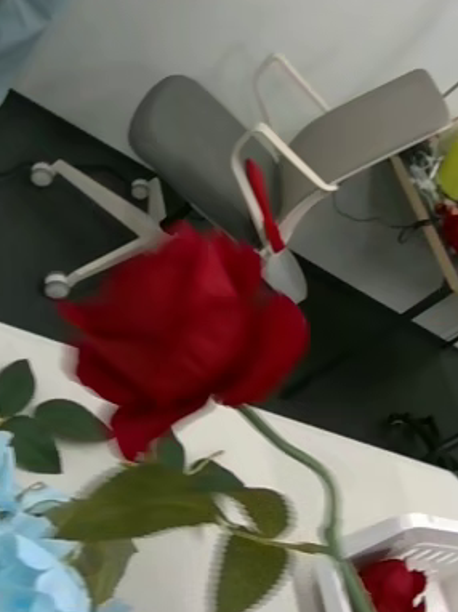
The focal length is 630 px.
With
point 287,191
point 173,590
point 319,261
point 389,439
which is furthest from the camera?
point 319,261

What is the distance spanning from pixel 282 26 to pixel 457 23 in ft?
1.94

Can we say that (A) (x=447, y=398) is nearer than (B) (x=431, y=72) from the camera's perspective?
No

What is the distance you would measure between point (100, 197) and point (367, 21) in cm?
101.1

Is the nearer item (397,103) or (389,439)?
(397,103)

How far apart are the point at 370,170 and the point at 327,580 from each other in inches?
83.71

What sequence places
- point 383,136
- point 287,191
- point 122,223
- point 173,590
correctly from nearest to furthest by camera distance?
point 173,590
point 383,136
point 287,191
point 122,223

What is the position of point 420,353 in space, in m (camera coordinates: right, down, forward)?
(1.005, 0.247, 3.235)

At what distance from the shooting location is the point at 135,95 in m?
2.06

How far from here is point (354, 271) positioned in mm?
2957

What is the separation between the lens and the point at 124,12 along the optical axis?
1.85 m

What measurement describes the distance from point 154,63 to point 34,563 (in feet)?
6.16

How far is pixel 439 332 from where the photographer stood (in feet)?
11.64

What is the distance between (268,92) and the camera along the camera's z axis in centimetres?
207.1

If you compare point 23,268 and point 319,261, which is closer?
point 23,268

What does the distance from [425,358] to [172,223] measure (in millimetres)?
1908

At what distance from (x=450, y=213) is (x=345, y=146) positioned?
568mm

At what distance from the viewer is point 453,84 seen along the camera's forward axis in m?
2.17

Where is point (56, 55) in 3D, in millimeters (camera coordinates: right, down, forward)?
(-518, -761, 1928)

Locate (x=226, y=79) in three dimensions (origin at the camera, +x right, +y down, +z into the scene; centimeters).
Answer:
(-0.6, -74.6, 205.5)

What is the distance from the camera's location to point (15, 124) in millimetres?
1926

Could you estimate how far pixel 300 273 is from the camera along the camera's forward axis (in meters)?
2.57

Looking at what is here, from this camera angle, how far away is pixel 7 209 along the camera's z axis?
1706mm
